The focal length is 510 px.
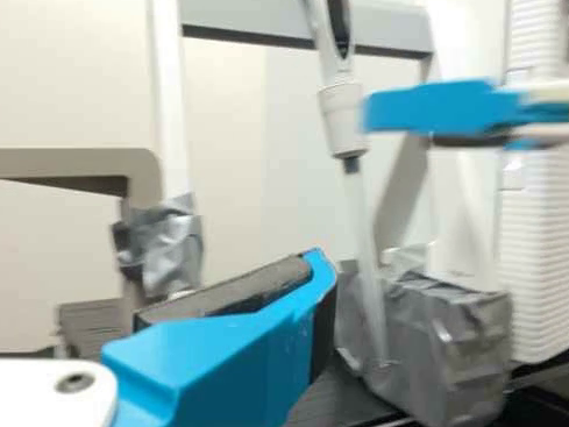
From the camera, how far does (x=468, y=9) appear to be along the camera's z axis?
497 mm

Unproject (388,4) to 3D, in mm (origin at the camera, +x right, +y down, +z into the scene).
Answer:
(95, -193, 469)

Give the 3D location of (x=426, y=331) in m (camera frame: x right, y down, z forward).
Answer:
(0.123, 0.102, 0.453)

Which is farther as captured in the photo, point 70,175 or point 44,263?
point 44,263

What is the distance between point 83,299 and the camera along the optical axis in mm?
943

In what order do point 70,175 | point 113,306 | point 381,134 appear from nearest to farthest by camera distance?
point 70,175, point 381,134, point 113,306

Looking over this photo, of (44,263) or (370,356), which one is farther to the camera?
(44,263)

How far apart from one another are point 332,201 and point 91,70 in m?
0.552

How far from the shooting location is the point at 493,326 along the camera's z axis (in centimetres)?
46.6

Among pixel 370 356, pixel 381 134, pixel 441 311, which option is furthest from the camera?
pixel 381 134

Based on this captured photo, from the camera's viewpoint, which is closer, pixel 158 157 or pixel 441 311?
pixel 158 157

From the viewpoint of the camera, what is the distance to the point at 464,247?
47.1cm

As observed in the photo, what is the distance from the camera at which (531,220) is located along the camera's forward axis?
0.485m

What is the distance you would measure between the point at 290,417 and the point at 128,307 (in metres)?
0.188

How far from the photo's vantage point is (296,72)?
68.4cm

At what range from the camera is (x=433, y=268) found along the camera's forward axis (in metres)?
0.503

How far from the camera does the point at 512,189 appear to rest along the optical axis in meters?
0.492

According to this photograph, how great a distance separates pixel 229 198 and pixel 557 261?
26.71 inches

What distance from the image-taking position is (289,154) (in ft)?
2.310

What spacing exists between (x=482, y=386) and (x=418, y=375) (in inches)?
2.32

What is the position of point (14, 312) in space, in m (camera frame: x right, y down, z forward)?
(-0.480, 0.176, 0.897)

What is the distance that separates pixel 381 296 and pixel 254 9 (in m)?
0.287

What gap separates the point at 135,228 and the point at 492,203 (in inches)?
13.39
